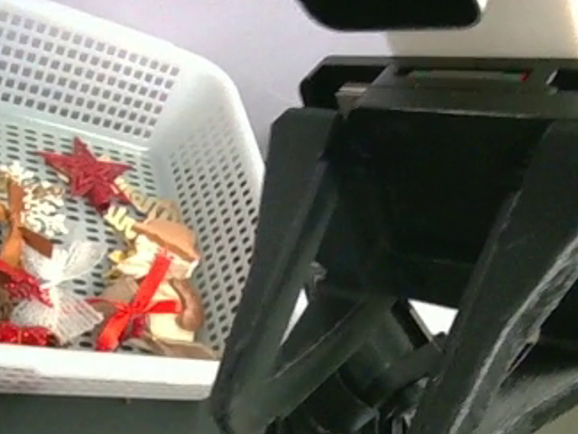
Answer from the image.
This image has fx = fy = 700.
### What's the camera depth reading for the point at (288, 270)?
15.5 cm

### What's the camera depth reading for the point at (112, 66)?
63.5 cm

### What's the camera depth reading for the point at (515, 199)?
13.5 cm

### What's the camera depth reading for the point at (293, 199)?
16.1 cm

